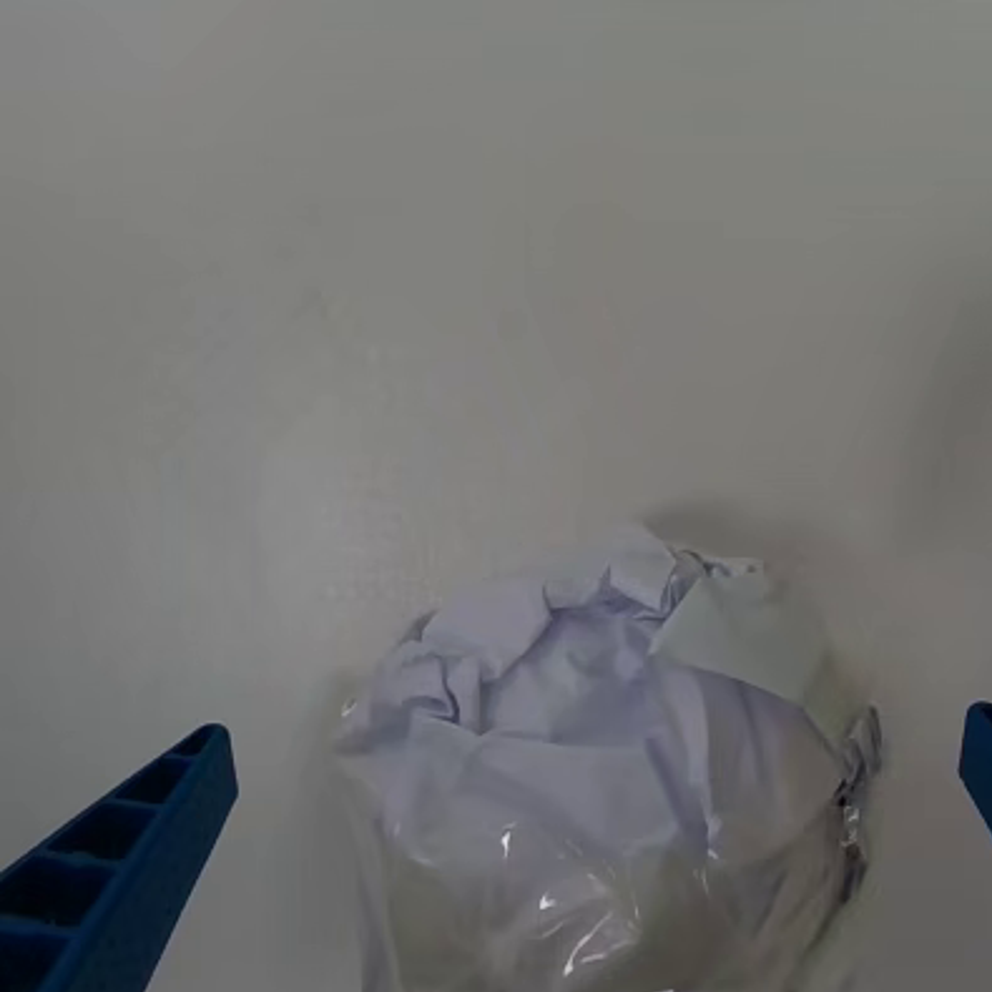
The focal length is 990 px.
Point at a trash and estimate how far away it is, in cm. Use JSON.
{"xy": [603, 860], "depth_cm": 9.9}
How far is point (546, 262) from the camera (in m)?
0.173
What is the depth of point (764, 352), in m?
0.172
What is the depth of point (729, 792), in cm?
10.0
